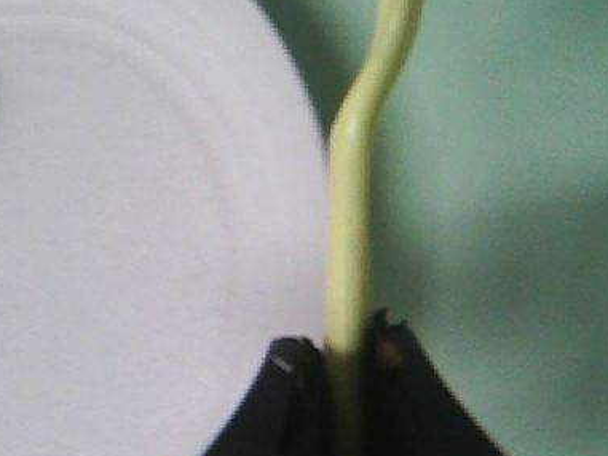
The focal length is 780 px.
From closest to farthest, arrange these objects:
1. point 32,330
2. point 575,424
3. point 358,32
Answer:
point 575,424 < point 358,32 < point 32,330

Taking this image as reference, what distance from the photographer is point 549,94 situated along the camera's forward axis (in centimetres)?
19.4

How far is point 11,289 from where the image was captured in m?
0.238

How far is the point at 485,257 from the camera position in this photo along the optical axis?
7.74 inches

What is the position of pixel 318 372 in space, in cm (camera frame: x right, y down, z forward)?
(0.2, 1.8, 10.1)

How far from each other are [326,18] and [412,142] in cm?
4.3

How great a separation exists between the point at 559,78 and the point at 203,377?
122mm

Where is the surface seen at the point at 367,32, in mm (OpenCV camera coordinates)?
(17, -53, 209)

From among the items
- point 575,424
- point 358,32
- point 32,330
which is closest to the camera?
point 575,424

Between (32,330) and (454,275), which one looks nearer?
(454,275)

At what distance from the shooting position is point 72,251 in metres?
0.232

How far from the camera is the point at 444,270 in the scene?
0.200m

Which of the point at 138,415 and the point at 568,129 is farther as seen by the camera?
the point at 138,415

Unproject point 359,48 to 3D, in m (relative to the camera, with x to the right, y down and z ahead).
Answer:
(0.015, -0.048, 0.209)

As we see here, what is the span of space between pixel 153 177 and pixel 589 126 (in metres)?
0.118

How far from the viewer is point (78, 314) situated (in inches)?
9.08

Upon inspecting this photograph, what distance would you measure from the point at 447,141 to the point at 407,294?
4.1 centimetres

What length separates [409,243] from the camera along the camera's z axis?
203 millimetres

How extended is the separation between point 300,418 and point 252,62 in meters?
0.129

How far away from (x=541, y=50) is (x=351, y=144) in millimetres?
104

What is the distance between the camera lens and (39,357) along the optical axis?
0.767 feet

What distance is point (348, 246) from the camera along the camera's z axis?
0.111 m
